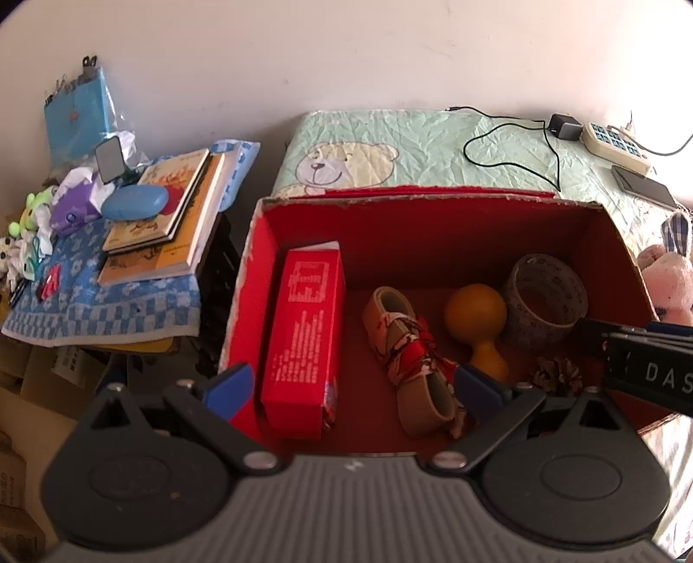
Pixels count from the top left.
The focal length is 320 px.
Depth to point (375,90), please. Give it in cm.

52.8 centimeters

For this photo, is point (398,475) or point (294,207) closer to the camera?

point (398,475)

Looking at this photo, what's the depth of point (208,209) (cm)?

43.3 centimeters

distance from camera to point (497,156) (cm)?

46.0 centimeters

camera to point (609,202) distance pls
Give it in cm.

39.8 centimeters

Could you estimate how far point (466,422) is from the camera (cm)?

24.1 centimeters

